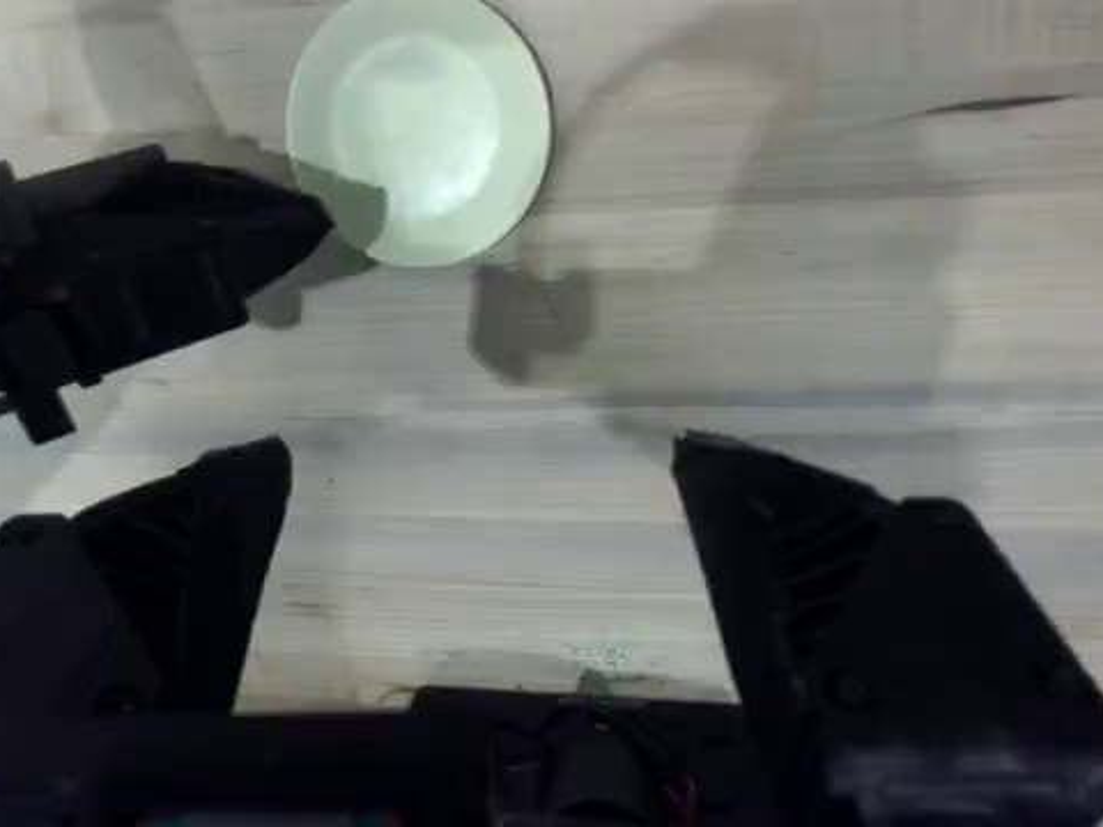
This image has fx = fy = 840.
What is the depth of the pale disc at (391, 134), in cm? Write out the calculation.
True size ≈ 11.7 cm
Opposite edges: (286, 134), (552, 134)
Size in the image = 552 - 286 = 266 px
Distance from the camera = focal length * true size / size in the image = 840 * 11.7 / 266 = 36.9 cm
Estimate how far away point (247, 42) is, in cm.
36.6
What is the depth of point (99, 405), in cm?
43.2
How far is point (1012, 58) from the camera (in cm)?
31.7
